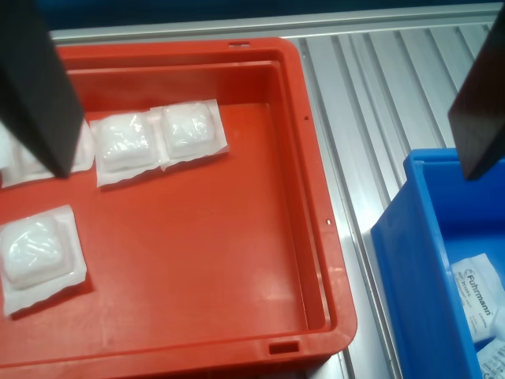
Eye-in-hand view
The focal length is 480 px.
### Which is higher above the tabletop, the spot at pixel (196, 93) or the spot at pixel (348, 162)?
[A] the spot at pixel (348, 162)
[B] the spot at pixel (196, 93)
B

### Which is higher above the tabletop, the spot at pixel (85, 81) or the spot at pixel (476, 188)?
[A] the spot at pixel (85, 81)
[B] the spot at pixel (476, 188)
B

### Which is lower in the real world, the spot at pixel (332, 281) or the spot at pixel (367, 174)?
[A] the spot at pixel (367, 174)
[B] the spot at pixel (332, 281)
A

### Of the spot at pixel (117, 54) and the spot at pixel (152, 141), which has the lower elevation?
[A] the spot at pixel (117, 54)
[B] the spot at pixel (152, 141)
B

